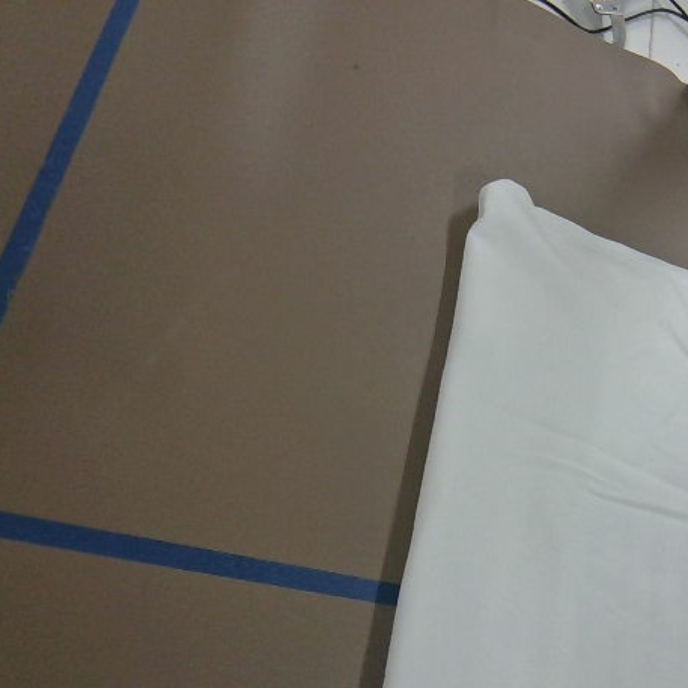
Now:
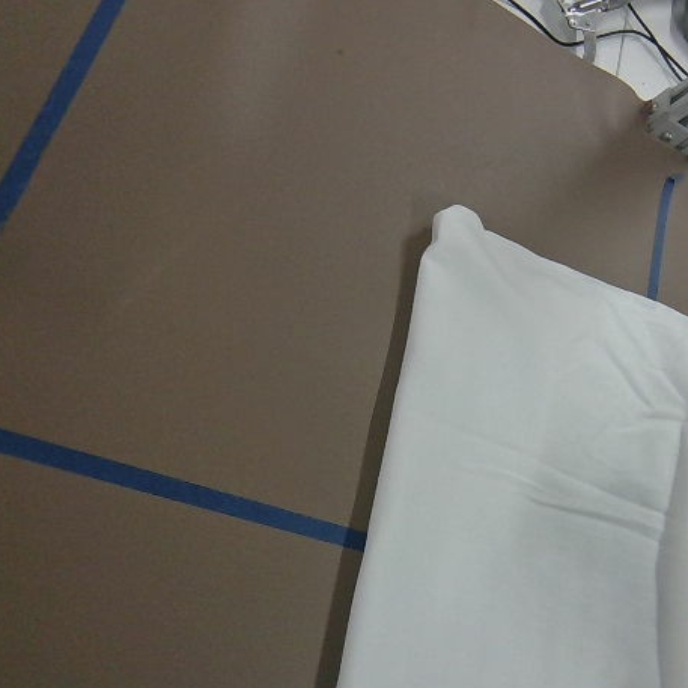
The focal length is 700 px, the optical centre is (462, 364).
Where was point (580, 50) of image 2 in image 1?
[608, 35]
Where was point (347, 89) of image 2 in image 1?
[366, 106]
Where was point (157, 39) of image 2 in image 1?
[160, 74]
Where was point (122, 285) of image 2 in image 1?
[143, 344]
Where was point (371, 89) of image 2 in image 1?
[392, 103]
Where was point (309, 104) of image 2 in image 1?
[327, 126]
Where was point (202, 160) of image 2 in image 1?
[218, 199]
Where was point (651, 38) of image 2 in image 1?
[682, 15]
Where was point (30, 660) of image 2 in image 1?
out of view
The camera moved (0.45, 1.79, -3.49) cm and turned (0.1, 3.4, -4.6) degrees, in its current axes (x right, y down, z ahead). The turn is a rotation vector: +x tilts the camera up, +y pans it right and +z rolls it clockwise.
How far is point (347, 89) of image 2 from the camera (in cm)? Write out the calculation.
In image 1: (366, 106)
Lens distortion: small
Corrected for the turn = (366, 106) rotated by (-0.1, -3.4, 4.6) degrees = (345, 96)
Disparity in y = 96 - 89 = 7 px, too small to triangulate
Depth by eye ≈ 43.5 cm
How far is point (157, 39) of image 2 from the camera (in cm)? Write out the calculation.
In image 1: (160, 74)
Lens distortion: small
Corrected for the turn = (160, 74) rotated by (-0.1, -3.4, 4.6) degrees = (135, 42)
Disparity in x = 135 - 157 = -22 px
Pixels from centre = 135 - 462 = -327 px
Depth = (focal length × move right - pixels from centre × move ahead) / disparity = (700 × 0.45 - (-327) × (-3.49)) / (-22) = (315 - 1141.23) / (-22) = -826.23 / (-22) = 37.6 cm
